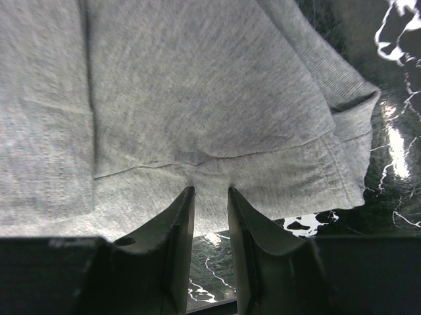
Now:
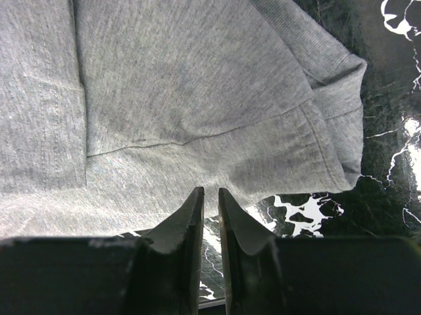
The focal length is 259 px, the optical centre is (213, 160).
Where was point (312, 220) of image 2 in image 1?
[309, 227]
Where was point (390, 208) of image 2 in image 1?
[381, 212]
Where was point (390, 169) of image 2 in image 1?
[382, 179]
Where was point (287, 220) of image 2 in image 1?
[285, 227]
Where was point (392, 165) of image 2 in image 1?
[384, 175]
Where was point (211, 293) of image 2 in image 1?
[212, 297]
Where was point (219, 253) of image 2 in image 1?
[219, 262]
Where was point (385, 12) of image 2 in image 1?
[379, 41]
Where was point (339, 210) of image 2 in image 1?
[334, 217]
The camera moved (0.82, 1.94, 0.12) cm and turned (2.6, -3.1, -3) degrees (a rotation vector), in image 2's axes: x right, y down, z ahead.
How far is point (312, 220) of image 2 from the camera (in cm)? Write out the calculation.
Same point in image 1: (309, 227)
Lens distortion: small
With the camera's turn undone = (309, 227) rotated by (-2.6, 3.1, 3) degrees = (323, 247)
Disparity in y = 247 - 220 = 27 px
Pixels from centre = 247 - 160 = 87 px
Depth = (focal length × move down - pixels from centre × move ahead) / disparity = (259 × 1.94 - 87 × 0.12) / 27 = (502.46 - 10.44) / 27 = 492.02 / 27 = 18.2 cm
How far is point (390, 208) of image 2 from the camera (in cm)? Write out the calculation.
Same point in image 1: (381, 212)
Lens distortion: small
With the camera's turn undone = (381, 212) rotated by (-2.6, 3.1, 3) degrees = (400, 236)
Disparity in y = 236 - 208 = 28 px
Pixels from centre = 236 - 160 = 76 px
Depth = (focal length × move down - pixels from centre × move ahead) / disparity = (259 × 1.94 - 76 × 0.12) / 28 = (502.46 - 9.12) / 28 = 493.34 / 28 = 17.6 cm
